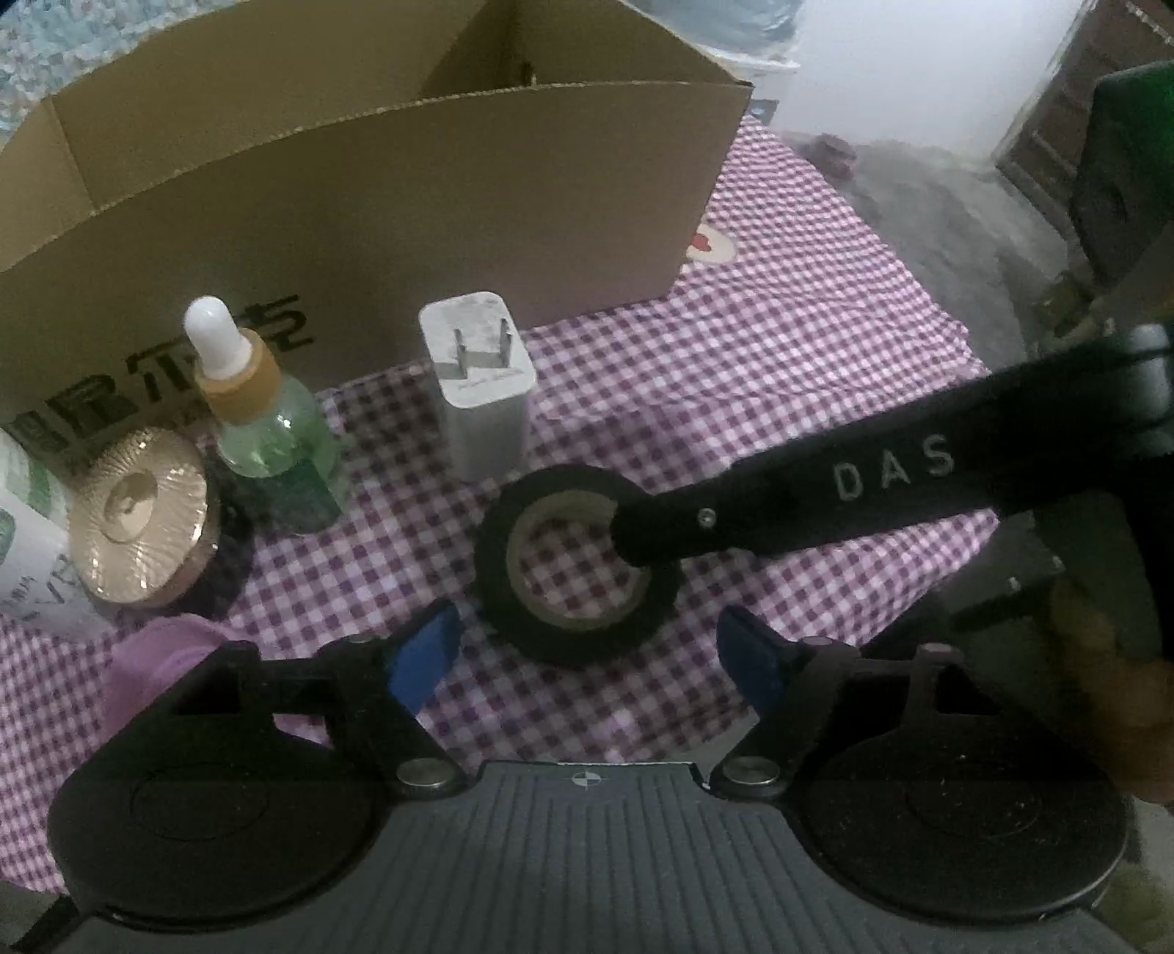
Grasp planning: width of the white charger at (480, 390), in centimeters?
2.6 cm.

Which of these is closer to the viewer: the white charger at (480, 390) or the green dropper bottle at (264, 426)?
The green dropper bottle.

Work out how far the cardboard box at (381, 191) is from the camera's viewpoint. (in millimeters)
123 mm.

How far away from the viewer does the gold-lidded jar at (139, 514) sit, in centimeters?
11.3 cm.

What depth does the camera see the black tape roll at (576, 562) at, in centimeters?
17.1 cm.

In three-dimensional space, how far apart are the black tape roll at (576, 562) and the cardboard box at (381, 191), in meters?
0.122 m.

